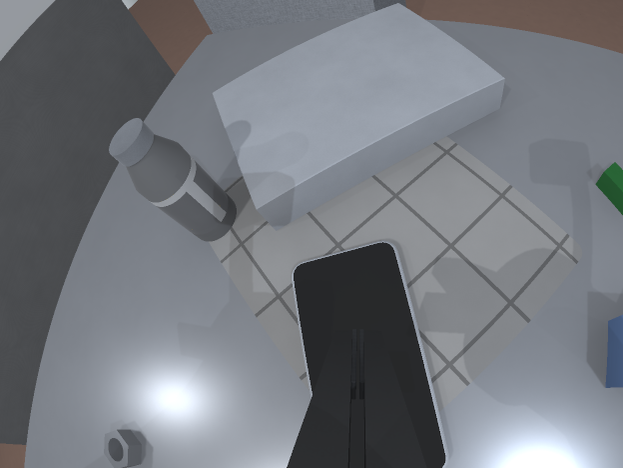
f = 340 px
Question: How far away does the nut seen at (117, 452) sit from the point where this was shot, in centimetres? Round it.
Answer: Approximately 23 cm.

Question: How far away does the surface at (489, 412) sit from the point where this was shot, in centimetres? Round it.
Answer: Approximately 17 cm.

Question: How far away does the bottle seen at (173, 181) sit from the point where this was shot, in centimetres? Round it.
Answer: Approximately 22 cm.

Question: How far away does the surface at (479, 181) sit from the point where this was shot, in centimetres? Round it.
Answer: Approximately 24 cm.

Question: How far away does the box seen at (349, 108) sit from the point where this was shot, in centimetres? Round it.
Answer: Approximately 25 cm.

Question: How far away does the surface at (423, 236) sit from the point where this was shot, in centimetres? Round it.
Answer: Approximately 23 cm.

